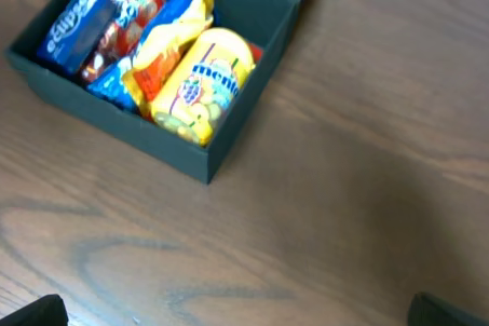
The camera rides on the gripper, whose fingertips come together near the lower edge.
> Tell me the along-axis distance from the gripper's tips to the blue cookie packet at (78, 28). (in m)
0.263 metres forward.
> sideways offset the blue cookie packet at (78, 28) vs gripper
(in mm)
136 millimetres left, approximately.
